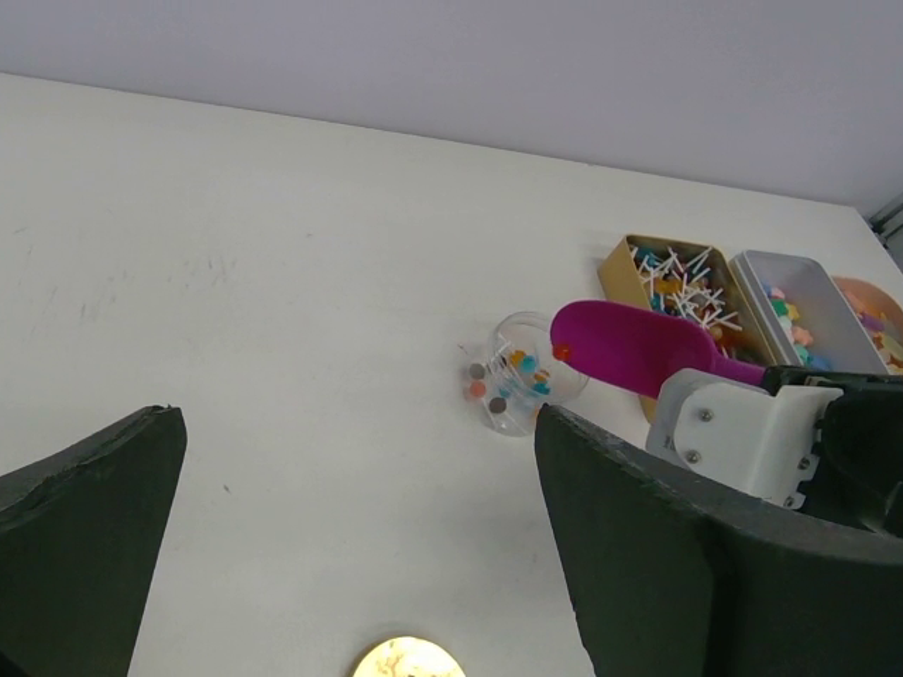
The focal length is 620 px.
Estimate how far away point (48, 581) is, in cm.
8.8
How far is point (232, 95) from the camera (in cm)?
65.9
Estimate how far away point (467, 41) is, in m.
0.623
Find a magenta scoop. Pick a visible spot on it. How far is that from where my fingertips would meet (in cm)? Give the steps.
Where the fingertips would meet: at (356, 420), depth: about 14.9 cm
Magenta scoop: at (629, 344), depth: about 43.8 cm
Forward = object depth - fingertip depth = 43.8 - 14.9 = 28.9 cm
Right of the fingertips: about 19.3 cm
Down from the fingertips: about -1.8 cm
Straight-line distance = sqrt(forward^2 + right^2 + down^2) = sqrt(28.9^2 + 19.3^2 + (-1.8)^2) = 34.8 cm
